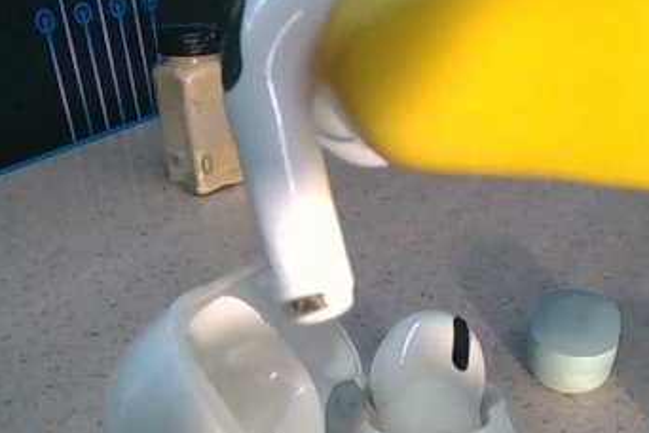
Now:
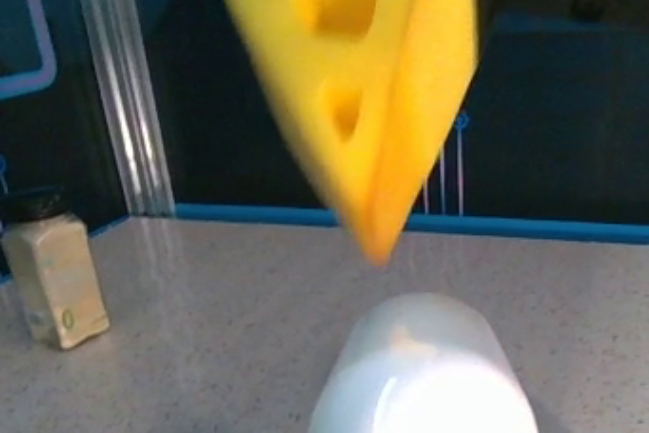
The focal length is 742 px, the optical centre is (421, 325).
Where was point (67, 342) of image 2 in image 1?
[203, 188]
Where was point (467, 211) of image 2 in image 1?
hidden
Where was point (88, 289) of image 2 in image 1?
[230, 136]
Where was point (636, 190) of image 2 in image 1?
out of view
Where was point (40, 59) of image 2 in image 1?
out of view
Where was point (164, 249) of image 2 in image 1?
hidden
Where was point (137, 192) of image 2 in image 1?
hidden
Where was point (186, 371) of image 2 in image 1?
hidden
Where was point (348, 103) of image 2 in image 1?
moved
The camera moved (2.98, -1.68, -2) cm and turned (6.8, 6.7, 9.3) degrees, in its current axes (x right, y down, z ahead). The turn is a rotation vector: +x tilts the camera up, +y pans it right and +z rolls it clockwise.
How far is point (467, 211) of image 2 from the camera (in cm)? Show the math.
In image 1: hidden, so can't triangulate
Depth ≈ 75.1 cm
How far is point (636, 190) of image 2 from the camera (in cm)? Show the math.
In image 1: out of view, so can't triangulate
Depth ≈ 69.1 cm
